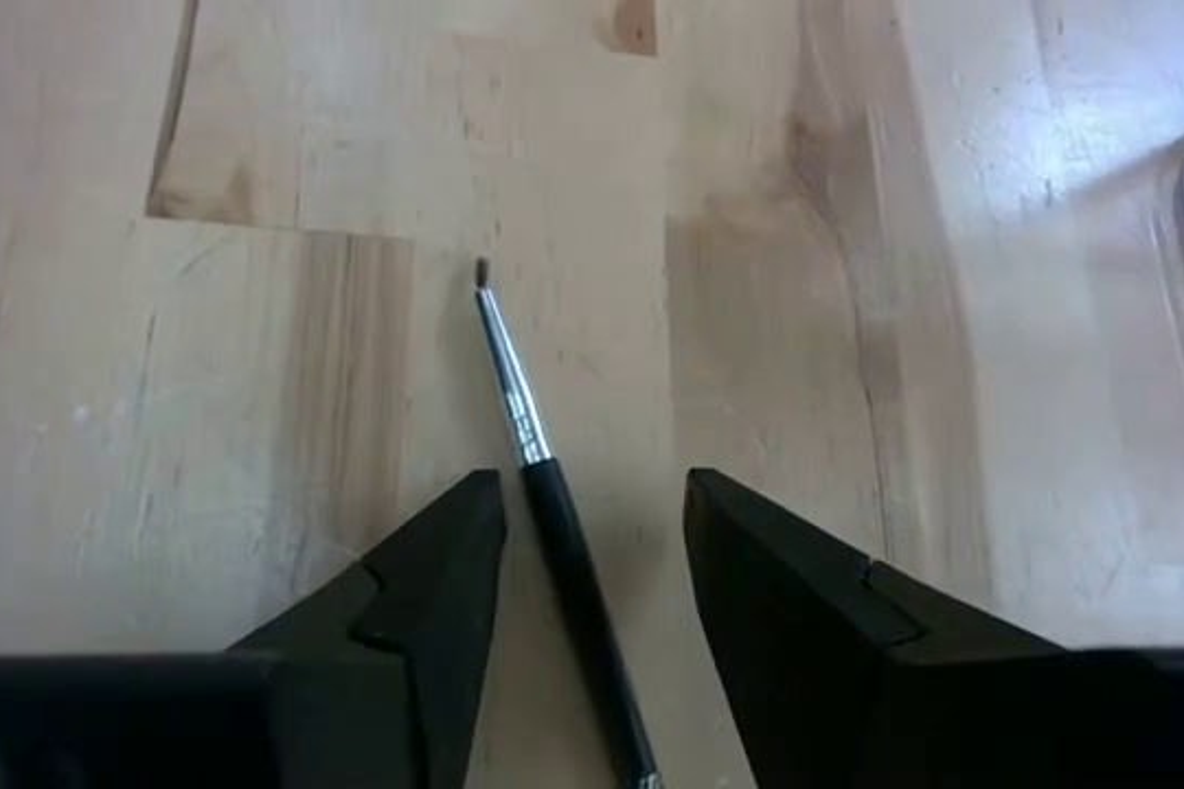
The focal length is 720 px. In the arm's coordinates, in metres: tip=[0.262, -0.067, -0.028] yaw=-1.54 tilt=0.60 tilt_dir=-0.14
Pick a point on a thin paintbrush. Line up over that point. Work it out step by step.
Thin paintbrush: at (547, 489)
Spot straight below the gripper: (597, 516)
Offset right in the picture ≈ -0.008 m
Offset up in the picture ≈ 0.004 m
Picture right, in the arm's axes = (cos(yaw), sin(yaw)) = (cos(-1.54), sin(-1.54)) = (0.031, -1.000)
Picture up, in the arm's axes = (-sin(yaw), cos(yaw)) = (1.000, 0.031)
Move = offset right × picture right + offset up × picture up = -0.008 × (0.031, -1.000) + 0.004 × (1.000, 0.031) = (0.004, 0.008) m
Target = tip + move = (0.262, -0.067) + (0.004, 0.008) = (0.266, -0.059) m
Distance to move = √(0.004² + 0.008²) = 0.009 m
Lined up to begin with (within 0.02 m)? 0.009 < 0.02, so yes
